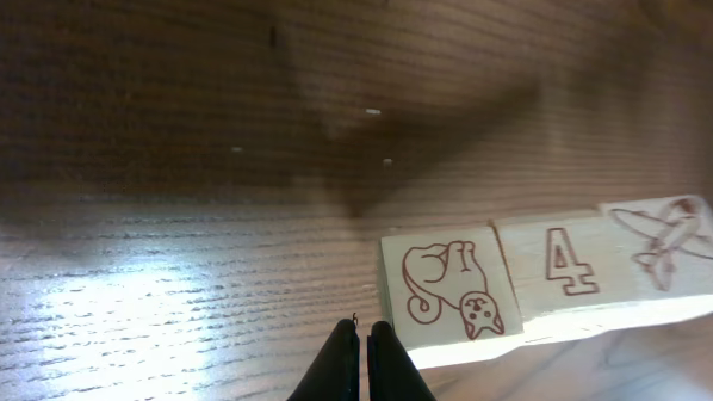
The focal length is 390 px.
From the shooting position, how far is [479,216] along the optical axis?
0.17m

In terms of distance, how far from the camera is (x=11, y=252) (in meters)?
0.09

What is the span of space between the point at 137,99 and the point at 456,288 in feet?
0.29

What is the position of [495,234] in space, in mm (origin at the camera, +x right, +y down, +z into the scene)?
(34, 8, 95)

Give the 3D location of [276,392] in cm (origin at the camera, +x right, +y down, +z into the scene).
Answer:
(-2.9, 7.0, 14.2)

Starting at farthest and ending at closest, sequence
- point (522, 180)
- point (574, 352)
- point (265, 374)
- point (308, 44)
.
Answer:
point (574, 352) > point (522, 180) > point (265, 374) > point (308, 44)

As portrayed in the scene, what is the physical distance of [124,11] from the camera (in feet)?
0.29

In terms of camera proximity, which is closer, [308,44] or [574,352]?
[308,44]

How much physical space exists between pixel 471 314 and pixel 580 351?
0.739ft

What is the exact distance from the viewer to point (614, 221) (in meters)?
0.10

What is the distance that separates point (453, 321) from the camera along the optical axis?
8.4cm

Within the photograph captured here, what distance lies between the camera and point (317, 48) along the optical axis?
0.361 feet

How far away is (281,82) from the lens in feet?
0.36

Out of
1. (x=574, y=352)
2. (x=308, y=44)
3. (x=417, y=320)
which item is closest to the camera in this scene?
(x=417, y=320)

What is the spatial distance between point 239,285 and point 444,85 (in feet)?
0.31

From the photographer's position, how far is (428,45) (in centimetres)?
12.7

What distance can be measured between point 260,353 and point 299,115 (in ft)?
0.27

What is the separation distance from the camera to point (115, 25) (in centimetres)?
8.7

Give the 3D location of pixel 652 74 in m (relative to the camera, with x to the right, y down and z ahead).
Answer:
(0.153, -0.065, 0.194)

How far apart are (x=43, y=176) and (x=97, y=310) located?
0.125 ft

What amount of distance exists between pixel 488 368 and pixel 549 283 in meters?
0.14

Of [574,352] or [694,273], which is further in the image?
[574,352]

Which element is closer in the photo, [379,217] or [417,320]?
[417,320]
